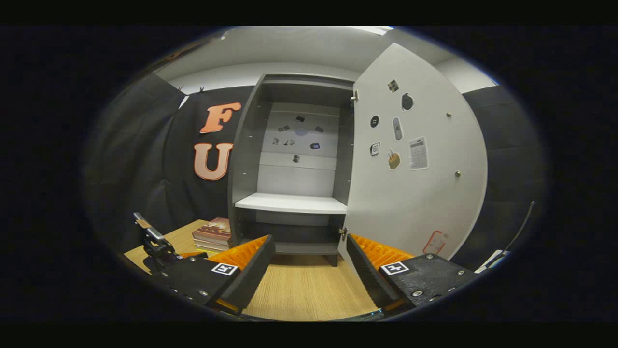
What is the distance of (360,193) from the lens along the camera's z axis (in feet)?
1.33

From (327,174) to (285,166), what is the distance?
223 millimetres

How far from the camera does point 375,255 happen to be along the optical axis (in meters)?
0.09

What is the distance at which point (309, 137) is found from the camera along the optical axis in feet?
2.56

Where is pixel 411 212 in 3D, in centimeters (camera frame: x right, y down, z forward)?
(16.1, 6.2, 19.8)

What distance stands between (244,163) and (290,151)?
0.30 metres

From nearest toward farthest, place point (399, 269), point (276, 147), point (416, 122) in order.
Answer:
point (399, 269)
point (416, 122)
point (276, 147)

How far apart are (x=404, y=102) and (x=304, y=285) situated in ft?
2.25

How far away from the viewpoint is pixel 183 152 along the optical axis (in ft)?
2.91

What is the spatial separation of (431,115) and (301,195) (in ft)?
2.25

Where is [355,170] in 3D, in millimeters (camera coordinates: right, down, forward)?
(144, -27, 465)

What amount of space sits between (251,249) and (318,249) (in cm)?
57.3

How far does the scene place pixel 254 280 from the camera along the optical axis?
7.6 cm

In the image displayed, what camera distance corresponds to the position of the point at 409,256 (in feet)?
0.26

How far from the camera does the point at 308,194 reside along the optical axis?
78.2 centimetres

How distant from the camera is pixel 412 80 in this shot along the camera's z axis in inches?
6.95

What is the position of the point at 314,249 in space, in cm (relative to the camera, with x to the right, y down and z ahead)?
(1.9, 35.3, 60.3)

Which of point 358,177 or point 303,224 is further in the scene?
point 303,224

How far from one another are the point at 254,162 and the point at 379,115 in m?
0.54

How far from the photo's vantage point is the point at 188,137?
89.0 centimetres

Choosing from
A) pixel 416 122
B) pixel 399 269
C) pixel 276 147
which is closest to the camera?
pixel 399 269

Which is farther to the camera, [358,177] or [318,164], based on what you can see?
[318,164]
